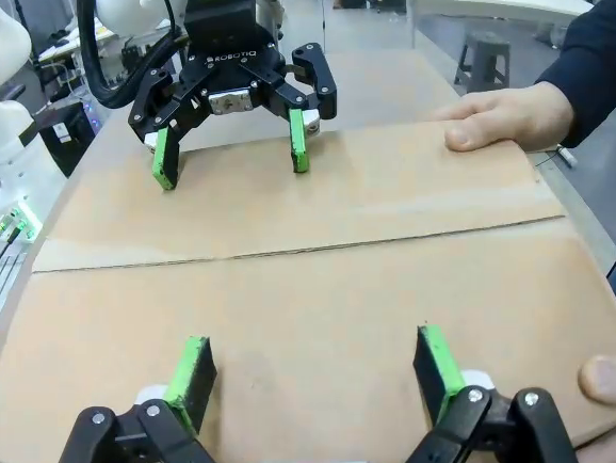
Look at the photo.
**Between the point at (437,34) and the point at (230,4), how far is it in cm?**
356.8 cm

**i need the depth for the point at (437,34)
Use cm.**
313.8 cm

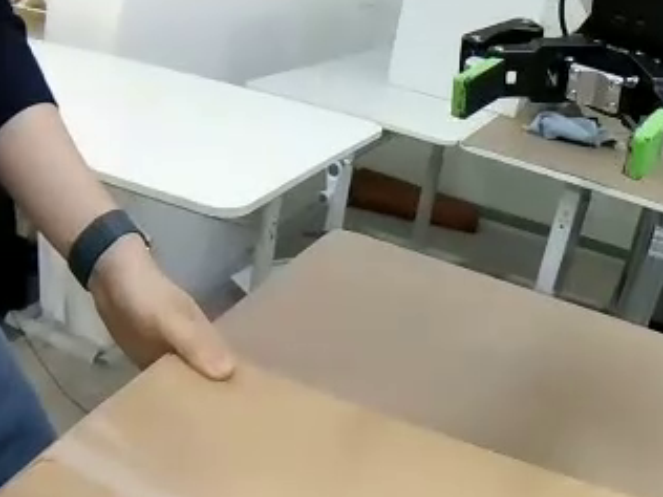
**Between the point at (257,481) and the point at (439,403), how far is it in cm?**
29.2 cm

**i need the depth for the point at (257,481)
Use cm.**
39.8 cm

